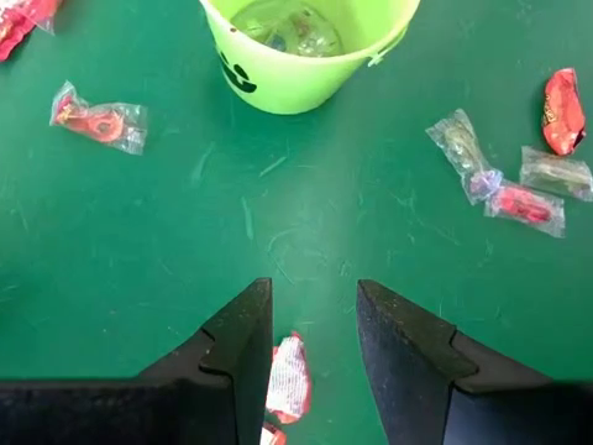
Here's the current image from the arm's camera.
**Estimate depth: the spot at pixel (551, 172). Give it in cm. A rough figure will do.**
37 cm.

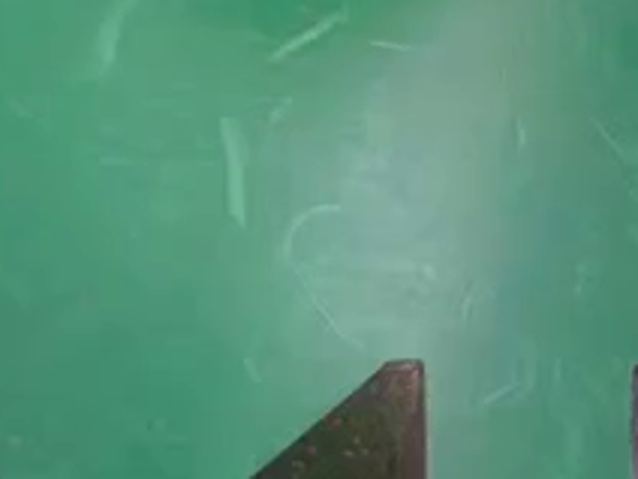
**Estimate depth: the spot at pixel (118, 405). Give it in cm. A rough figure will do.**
31 cm.

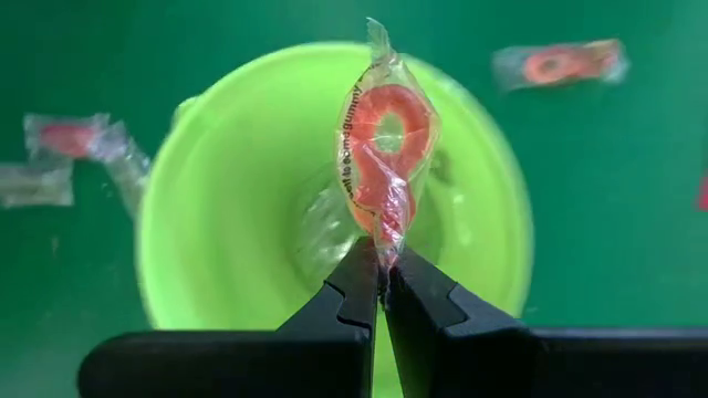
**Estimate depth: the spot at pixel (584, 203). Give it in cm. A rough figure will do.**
22 cm.

